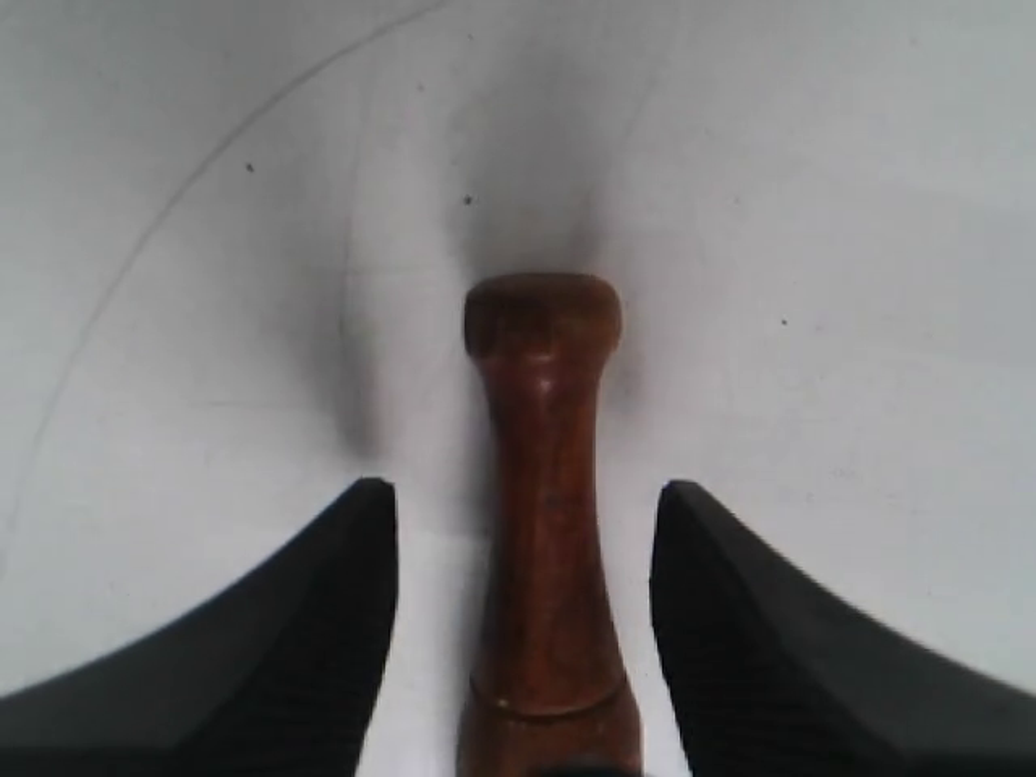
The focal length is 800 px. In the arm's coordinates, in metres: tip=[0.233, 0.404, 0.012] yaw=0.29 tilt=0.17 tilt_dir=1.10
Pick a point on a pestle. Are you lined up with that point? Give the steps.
Pestle: at (547, 533)
Where the gripper would land: (526, 580)
Error right in the picture: about 0.003 m
Error up in the picture: about 0.009 m
Picture right, in the arm's axes = (cos(yaw), sin(yaw)) = (cos(0.29), sin(0.29)) = (0.958, 0.286)
Picture up, in the arm's axes = (-sin(yaw), cos(yaw)) = (-0.286, 0.958)
Move = error right * picture right + error up * picture up = 0.003 * (0.958, 0.286) + 0.009 * (-0.286, 0.958) = (0.000, 0.009) m
Goal = tip + move = (0.233, 0.404) + (0.000, 0.009) = (0.233, 0.413) m
Length of the move = sqrt(0.000^2 + 0.009^2) = 0.009 m
Lined up (within 0.02 m)? 0.009 < 0.02, so yes
